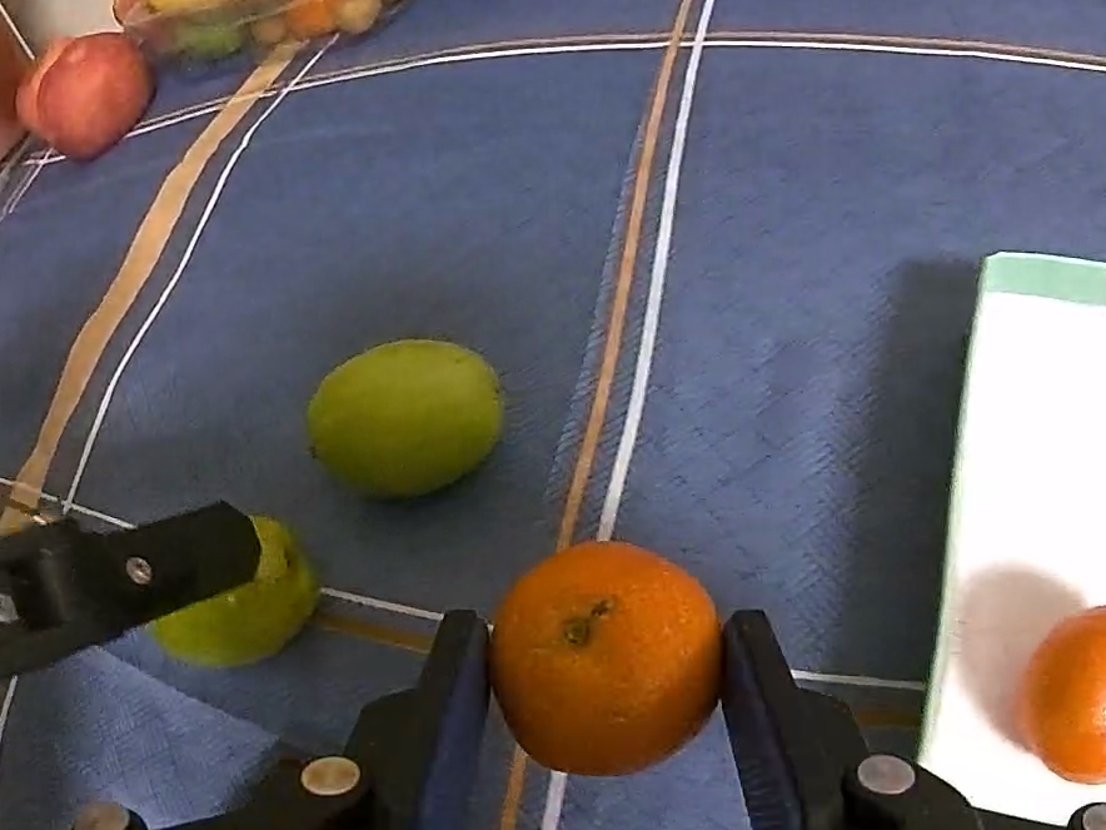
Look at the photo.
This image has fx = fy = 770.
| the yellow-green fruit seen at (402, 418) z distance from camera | 18 centimeters |
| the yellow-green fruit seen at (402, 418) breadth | 5 centimeters |
